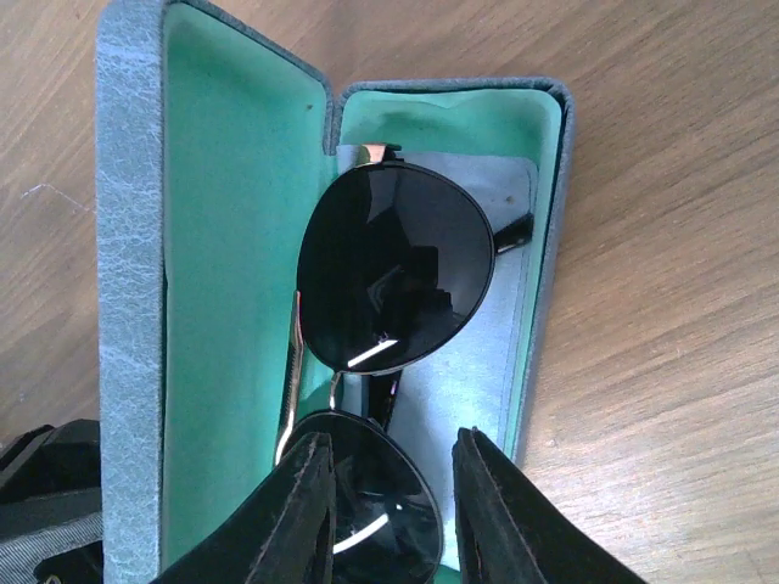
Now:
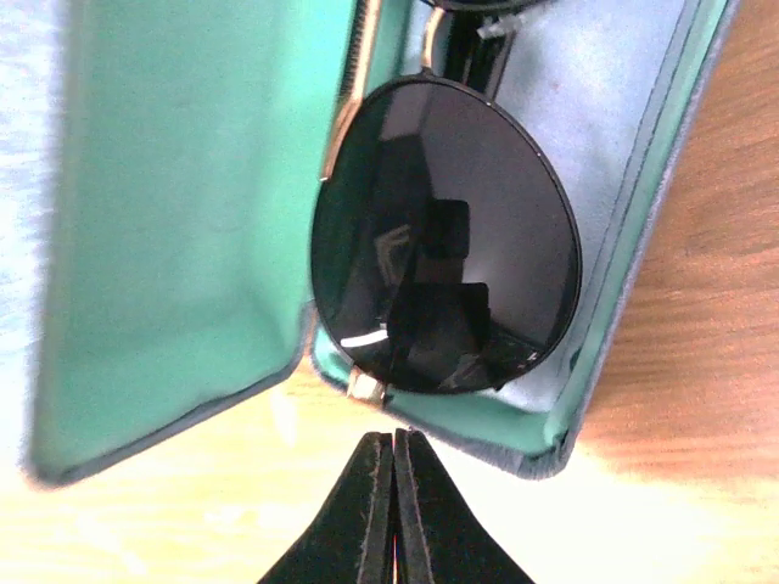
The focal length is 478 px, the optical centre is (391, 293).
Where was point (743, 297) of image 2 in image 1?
[596, 468]
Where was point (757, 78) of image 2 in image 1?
[564, 334]
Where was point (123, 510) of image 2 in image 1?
out of view
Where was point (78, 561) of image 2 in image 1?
out of view
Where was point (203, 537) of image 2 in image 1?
out of view
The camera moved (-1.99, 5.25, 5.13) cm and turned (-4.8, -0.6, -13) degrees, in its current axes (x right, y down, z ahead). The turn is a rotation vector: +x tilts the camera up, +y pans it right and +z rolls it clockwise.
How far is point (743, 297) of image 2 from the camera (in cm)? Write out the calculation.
Same point in image 1: (596, 468)
Lens distortion: small
With the camera's turn undone = (596, 468) rotated by (4.8, 0.6, 13) degrees = (557, 465)
Parallax in x = 557 - 743 = -186 px
Pixels from centre = 557 - 391 = 166 px
Depth = (focal length × move right - pixels from centre × move ahead) / parallax = (478 × (-1.99) - 166 × 5.13) / (-186) = (-951.22 - 851.58) / (-186) = -1802.8 / (-186) = 9.7 cm
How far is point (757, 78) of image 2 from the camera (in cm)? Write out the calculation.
Same point in image 1: (564, 334)
Lens distortion: small
With the camera's turn undone = (564, 334) rotated by (4.8, 0.6, 13) degrees = (559, 333)
Parallax in y = 333 - 78 = 255 px
Pixels from centre = 333 - 293 = 40 px
Depth = (focal length × move down - pixels from centre × move ahead) / parallax = (478 × 5.25 - 40 × 5.13) / 255 = (2509.5 - 205.2) / 255 = 2304.3 / 255 = 9.0 cm
